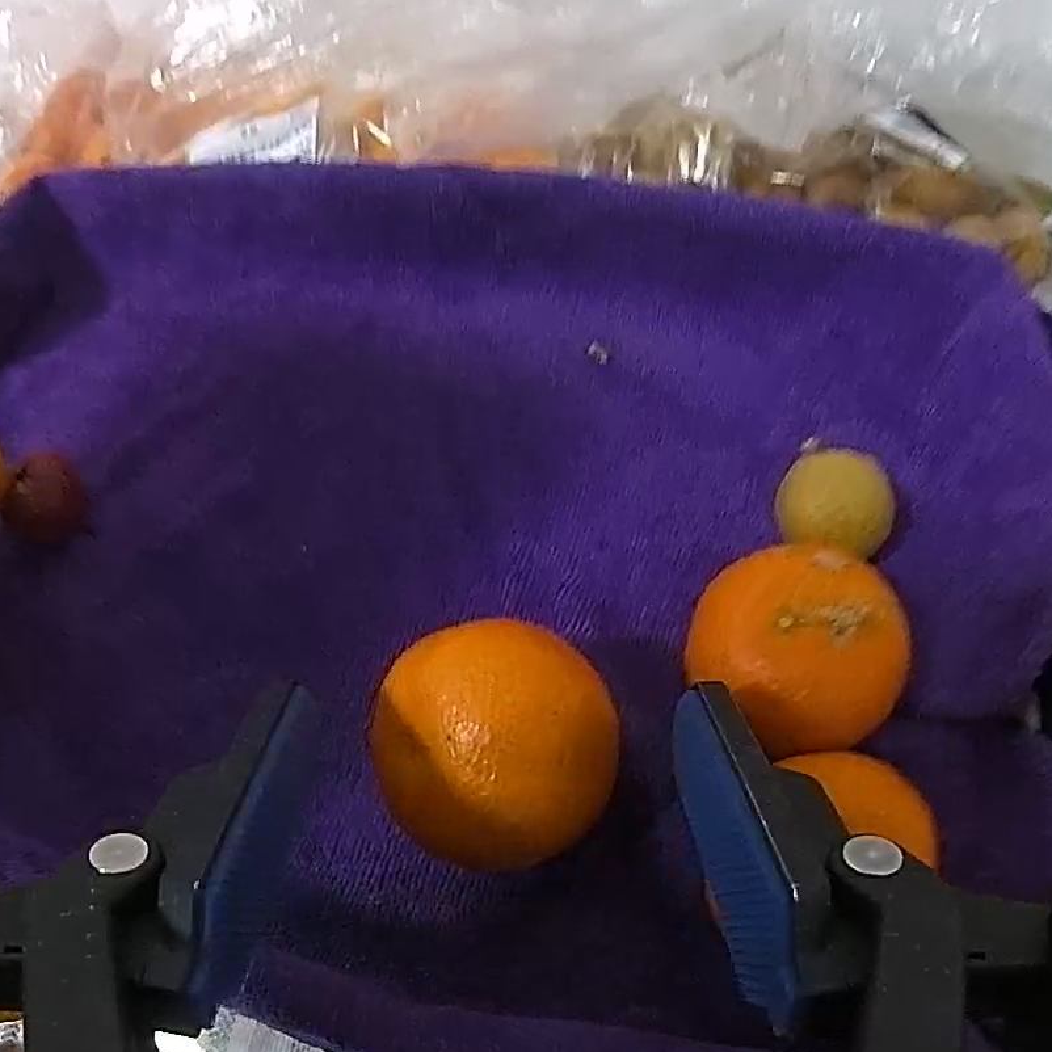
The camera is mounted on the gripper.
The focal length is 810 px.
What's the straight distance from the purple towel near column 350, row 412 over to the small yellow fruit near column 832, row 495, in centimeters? ~12.1 cm.
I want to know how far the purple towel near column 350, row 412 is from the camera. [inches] ~8.2 in.
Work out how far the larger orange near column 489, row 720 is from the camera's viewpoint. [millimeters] ~117 mm.
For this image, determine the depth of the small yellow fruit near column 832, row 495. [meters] ~0.153 m.
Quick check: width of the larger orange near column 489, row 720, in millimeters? ~39 mm.
